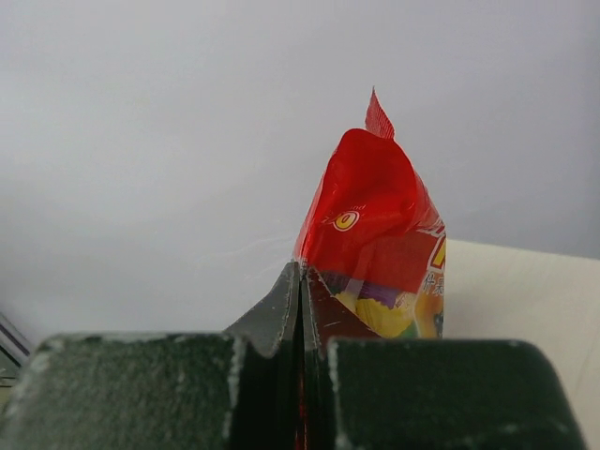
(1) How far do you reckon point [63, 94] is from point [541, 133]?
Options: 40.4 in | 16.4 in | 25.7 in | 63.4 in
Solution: 25.7 in
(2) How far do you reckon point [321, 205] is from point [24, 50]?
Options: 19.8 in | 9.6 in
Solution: 19.8 in
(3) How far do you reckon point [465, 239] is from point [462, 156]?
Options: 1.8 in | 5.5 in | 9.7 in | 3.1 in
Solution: 5.5 in
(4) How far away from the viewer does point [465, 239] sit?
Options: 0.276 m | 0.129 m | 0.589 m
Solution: 0.589 m
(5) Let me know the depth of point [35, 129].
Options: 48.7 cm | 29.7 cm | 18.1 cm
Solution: 48.7 cm
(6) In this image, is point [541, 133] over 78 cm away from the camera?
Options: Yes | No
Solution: No
